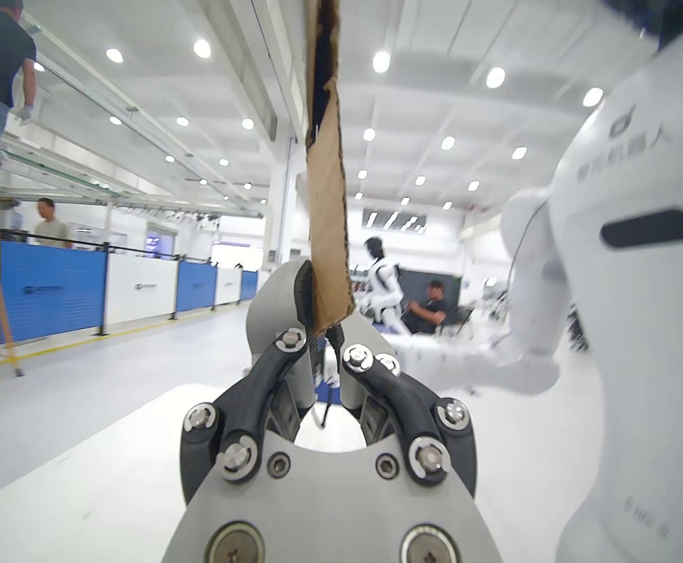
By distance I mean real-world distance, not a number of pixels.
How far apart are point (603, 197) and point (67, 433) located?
7.350ft

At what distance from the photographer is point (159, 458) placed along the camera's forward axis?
0.438m

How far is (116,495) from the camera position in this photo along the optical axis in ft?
1.135

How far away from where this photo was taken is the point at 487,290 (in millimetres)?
7307

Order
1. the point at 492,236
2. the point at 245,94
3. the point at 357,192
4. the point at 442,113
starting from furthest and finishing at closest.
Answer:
1. the point at 357,192
2. the point at 492,236
3. the point at 442,113
4. the point at 245,94

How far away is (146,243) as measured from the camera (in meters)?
6.177

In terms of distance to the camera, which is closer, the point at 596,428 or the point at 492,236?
the point at 596,428

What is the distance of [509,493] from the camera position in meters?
1.275

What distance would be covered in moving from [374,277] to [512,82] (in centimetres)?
474.9

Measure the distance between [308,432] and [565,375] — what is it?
4624mm

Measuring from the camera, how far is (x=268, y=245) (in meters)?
6.612

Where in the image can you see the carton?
(326, 223)

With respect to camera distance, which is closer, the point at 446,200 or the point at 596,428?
the point at 596,428

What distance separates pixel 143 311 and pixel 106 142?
4.522 meters

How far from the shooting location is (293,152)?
261.42 inches

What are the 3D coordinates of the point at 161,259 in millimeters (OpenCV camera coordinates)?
(-2745, -471, 4012)

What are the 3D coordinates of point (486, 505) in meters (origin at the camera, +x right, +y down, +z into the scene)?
(0.769, 1.079, 1.188)

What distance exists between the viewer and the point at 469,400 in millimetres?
2430
